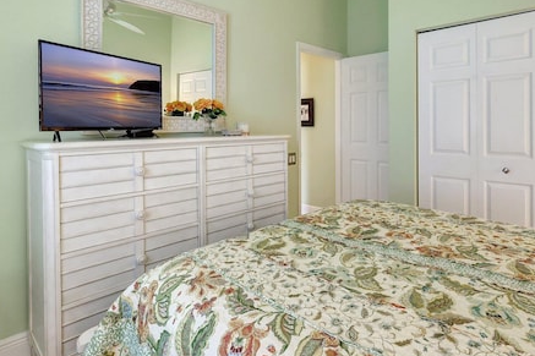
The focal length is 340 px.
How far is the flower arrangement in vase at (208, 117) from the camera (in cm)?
257.8
